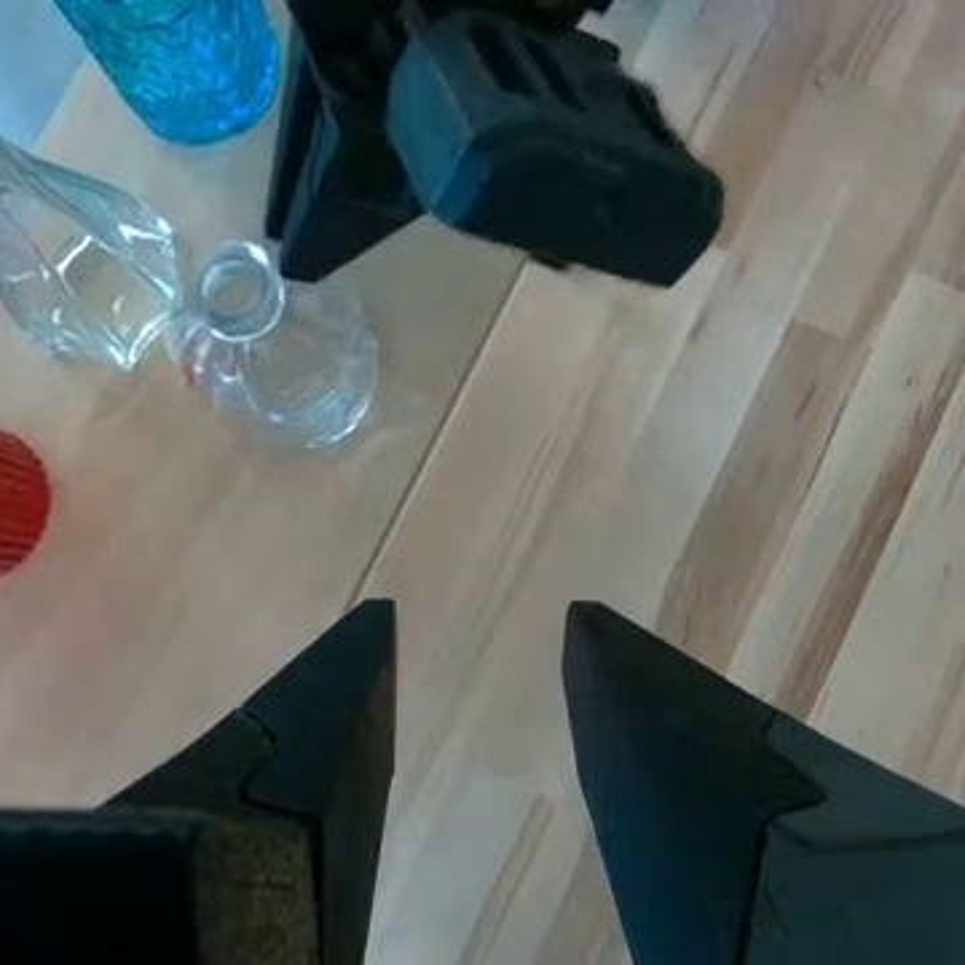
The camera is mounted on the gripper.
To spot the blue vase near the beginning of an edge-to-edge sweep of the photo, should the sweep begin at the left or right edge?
Left

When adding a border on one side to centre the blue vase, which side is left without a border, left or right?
Right

